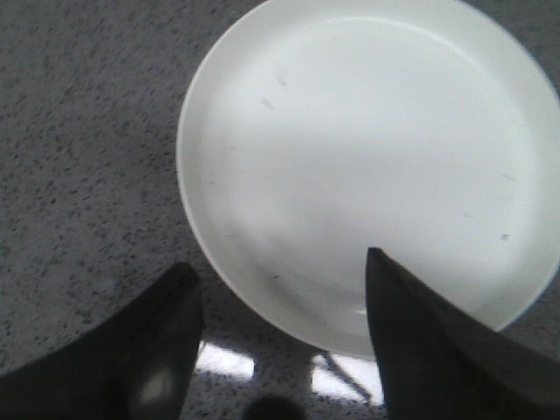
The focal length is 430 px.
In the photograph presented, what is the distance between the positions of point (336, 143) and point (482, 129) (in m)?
0.07

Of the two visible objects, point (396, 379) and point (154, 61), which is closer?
point (396, 379)

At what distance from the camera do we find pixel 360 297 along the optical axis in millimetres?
202

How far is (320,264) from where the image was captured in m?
0.21

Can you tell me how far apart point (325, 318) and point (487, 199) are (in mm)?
98

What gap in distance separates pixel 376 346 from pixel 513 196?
13.7 centimetres

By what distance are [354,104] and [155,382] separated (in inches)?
6.81

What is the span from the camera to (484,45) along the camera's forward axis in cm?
21.9

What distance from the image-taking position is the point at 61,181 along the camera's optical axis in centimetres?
21.6

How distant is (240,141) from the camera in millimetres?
219

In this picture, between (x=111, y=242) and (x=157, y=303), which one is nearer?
(x=157, y=303)

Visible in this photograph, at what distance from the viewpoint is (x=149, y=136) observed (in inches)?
8.69

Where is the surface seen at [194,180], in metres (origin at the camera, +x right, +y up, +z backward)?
(-0.043, 0.005, -0.213)

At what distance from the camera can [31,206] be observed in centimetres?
21.4

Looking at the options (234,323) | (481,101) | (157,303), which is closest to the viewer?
(157,303)

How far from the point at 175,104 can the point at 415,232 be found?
0.452 feet

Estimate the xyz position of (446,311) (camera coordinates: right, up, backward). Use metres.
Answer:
(0.033, -0.024, -0.087)

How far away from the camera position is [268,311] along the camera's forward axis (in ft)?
0.66

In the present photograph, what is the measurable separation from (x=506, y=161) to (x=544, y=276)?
59 millimetres

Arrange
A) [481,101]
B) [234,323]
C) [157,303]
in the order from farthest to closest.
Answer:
1. [481,101]
2. [234,323]
3. [157,303]

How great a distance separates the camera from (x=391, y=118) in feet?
0.72

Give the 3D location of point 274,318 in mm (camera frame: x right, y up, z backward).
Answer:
(-3, -59, -199)

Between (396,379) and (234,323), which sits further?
(234,323)
